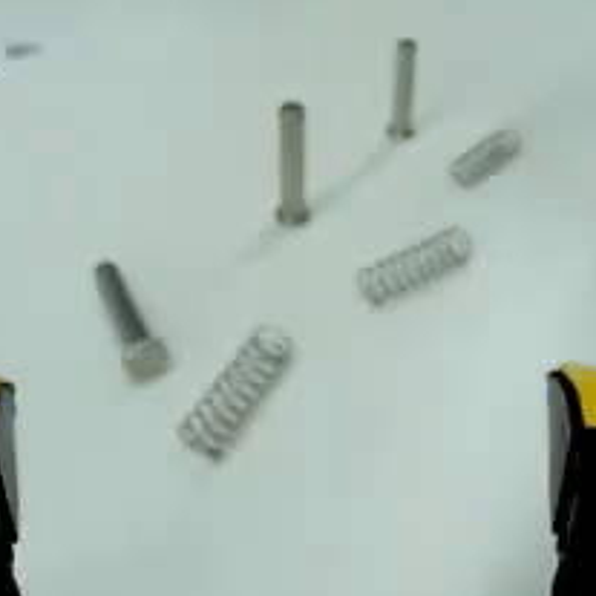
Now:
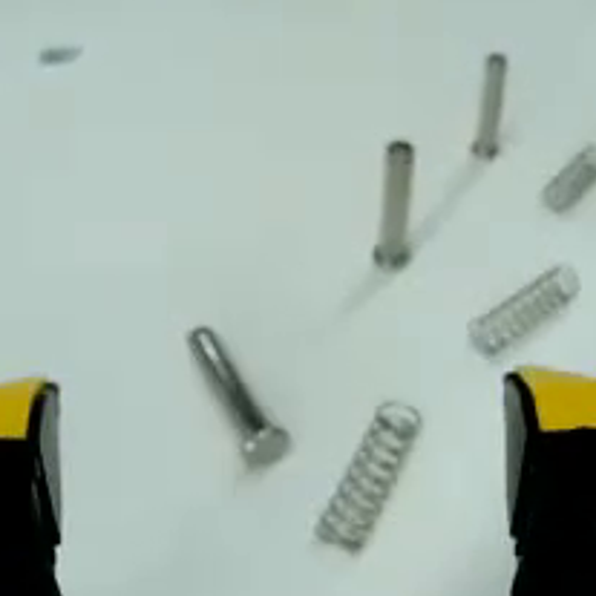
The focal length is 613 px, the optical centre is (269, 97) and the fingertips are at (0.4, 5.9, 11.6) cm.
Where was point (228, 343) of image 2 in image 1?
[129, 277]
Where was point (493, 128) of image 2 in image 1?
[408, 111]
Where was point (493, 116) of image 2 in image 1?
[407, 100]
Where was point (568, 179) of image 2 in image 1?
[478, 157]
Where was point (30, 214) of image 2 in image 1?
out of view
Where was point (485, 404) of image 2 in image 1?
[367, 345]
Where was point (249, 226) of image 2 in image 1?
[167, 188]
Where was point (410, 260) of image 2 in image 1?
[311, 219]
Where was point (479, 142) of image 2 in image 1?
[394, 125]
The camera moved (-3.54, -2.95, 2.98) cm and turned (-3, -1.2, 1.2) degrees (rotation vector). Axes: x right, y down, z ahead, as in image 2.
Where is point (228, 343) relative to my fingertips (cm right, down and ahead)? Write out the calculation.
In image 1: (129, 277)
Lens distortion: significant, but it mostly cancels in the depth
Corrected for the turn = (129, 277) rotated by (3, 1.2, -1.2) degrees = (148, 245)
Parallax in y = 245 − 343 = -98 px
Pixels from centre = 245 − 97 = 148 px
Depth = (focal length × move down − pixels from centre × move ahead) ÷ parallax = (613 × (-2.95) − 148 × 2.98) ÷ (-98) = (-1808.35 − 441.04) ÷ (-98) = -2249.39 ÷ (-98) = 23.0 cm
Right of the camera ≈ -1.6 cm
Down from the camera ≈ 9.8 cm
From the fingertips = (right, down, depth) − fingertips = (-1.6, 9.8, 23.0) − (0.4, 5.9, 11.6) = (-2.0, 3.9, 11.4) cm
Between the fingers? no
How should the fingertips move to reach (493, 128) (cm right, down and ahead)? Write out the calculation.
In image 1: (408, 111)
Lens distortion: too large to triangulate
Depth by eye ≈ 31.5 cm
Right of the camera ≈ 12.1 cm
Down from the camera ≈ 1.7 cm
From the fingertips = (right, down, depth) − fingertips = (12.1, 1.7, 31.5) − (0.4, 5.9, 11.6) = (11.7, -4.2, 19.9) cm
Between the fingers? no
